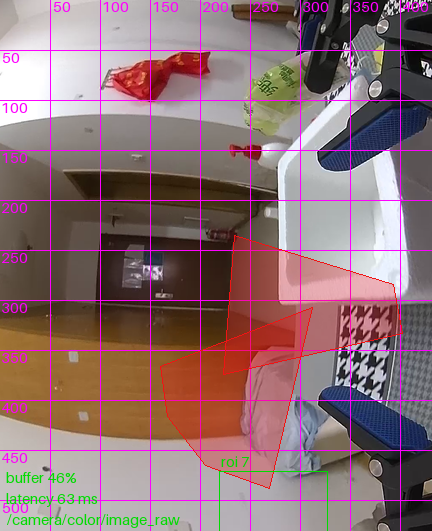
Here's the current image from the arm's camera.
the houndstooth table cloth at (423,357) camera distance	0.22 m
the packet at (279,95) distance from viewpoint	0.15 m
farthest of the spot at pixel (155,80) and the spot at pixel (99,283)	the spot at pixel (99,283)
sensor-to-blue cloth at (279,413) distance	1.03 m
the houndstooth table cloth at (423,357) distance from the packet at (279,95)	0.31 m
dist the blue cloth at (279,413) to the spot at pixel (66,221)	3.65 m
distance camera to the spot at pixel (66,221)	3.34 m
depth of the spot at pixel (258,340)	1.57 m
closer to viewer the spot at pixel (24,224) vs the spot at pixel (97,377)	the spot at pixel (97,377)
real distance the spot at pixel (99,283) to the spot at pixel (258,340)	2.92 m
